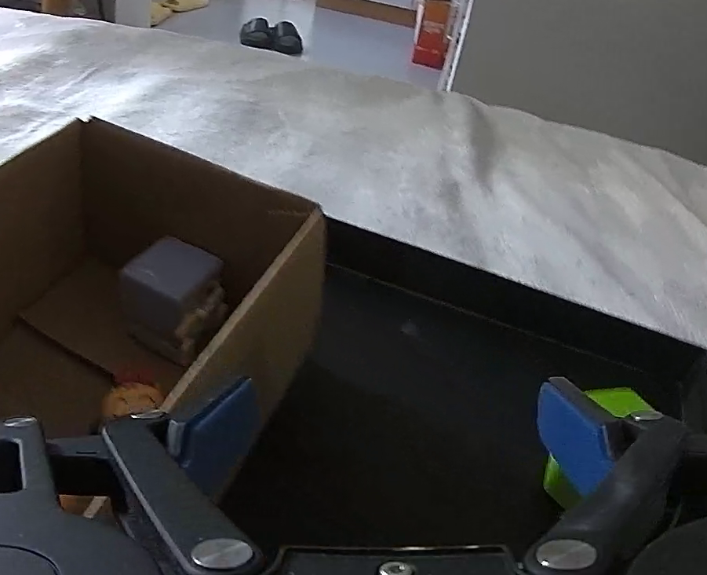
[request] What's the depth of point column 421, row 360 in this frame, in cm?
[reply] around 31.5 cm
[request] Range to point column 389, row 430, in cm?
[reply] around 27.7 cm
[request] What is the distance between point column 310, row 221 and point column 439, row 79, measured point to point, in cm?
[reply] around 177.3 cm
[request] Out of point column 584, row 10 and point column 259, row 266, which is closer in?
[reply] point column 259, row 266
[request] Checking: how far is point column 439, row 79 from my camera right now, in cm?
[reply] around 185.6 cm
